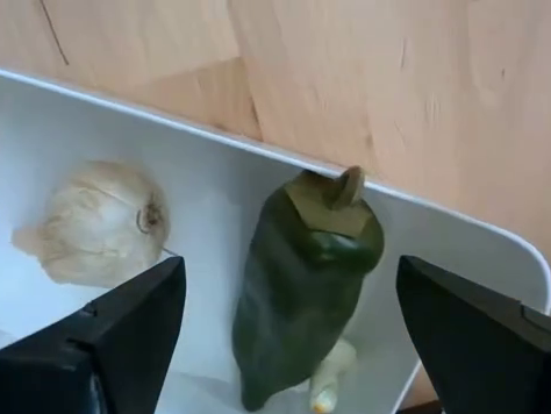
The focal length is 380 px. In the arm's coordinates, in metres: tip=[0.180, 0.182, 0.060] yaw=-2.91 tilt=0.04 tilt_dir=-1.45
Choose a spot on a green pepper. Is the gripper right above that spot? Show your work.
Green pepper: pixel (306, 279)
Going straight down, the gripper lands at: (300, 273)
Error right in the image ≈ 0.001 m
Error up in the image ≈ -0.002 m
Image right, in the arm's axes = (cos(yaw), sin(yaw)) = (cos(-2.91), sin(-2.91)) = (-0.973, -0.230)
Image up, in the arm's axes = (-sin(yaw), cos(yaw)) = (0.230, -0.973)
Move = error right × image right + error up × image up = 0.001 × (-0.973, -0.230) + (-0.002) × (0.230, -0.973) = (-0.001, 0.002) m
Goal = tip + move = (0.180, 0.182) + (-0.001, 0.002) = (0.179, 0.184) m
Length of the move = √((-0.001)² + 0.002²) = 0.002 m
Lined up (within 0.02 m)? 0.002 < 0.02, so yes
